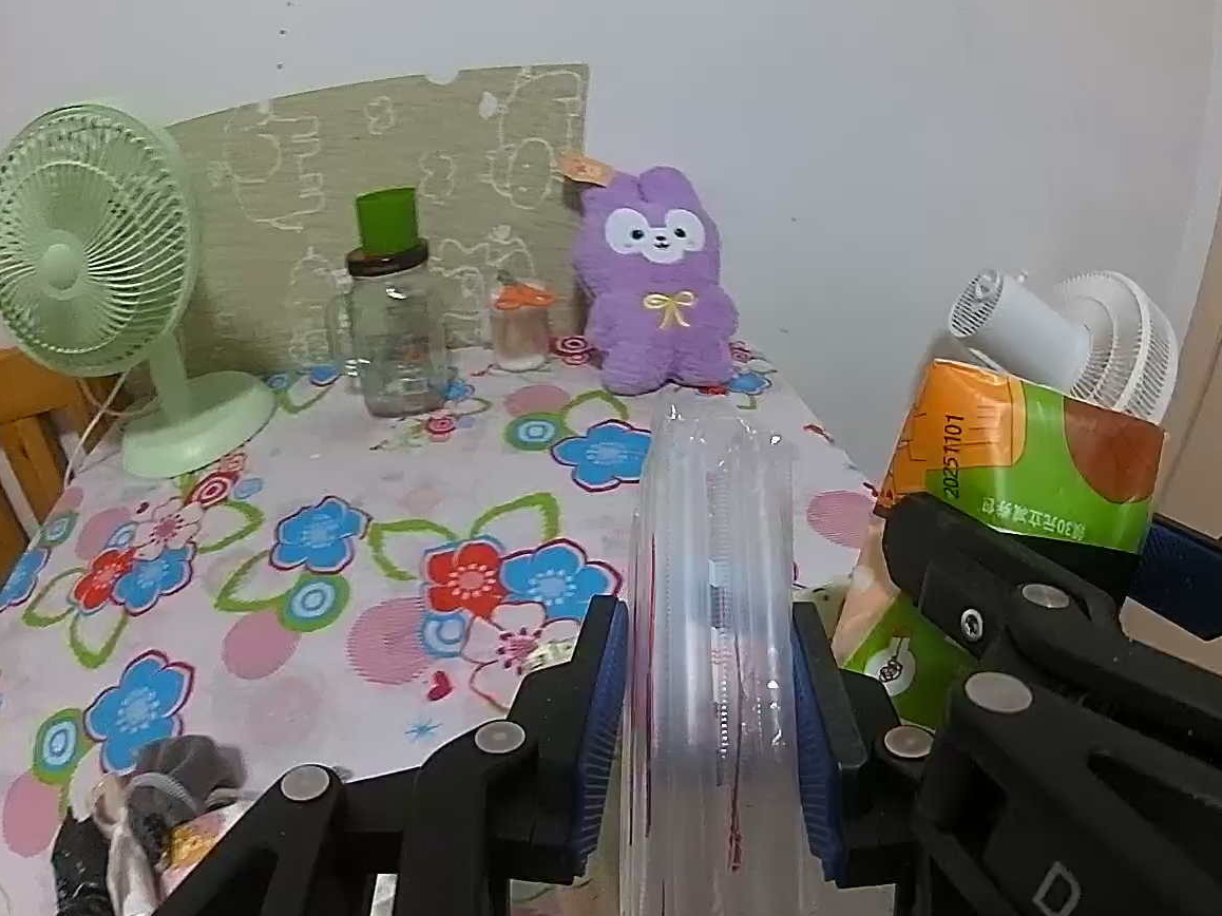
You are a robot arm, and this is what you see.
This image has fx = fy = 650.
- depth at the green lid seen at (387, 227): 44.6 centimetres.
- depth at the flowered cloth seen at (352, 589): 34.7 centimetres.
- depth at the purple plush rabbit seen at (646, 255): 54.7 centimetres.
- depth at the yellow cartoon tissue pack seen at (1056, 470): 10.4 centimetres.
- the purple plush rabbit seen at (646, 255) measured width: 11.9 centimetres.
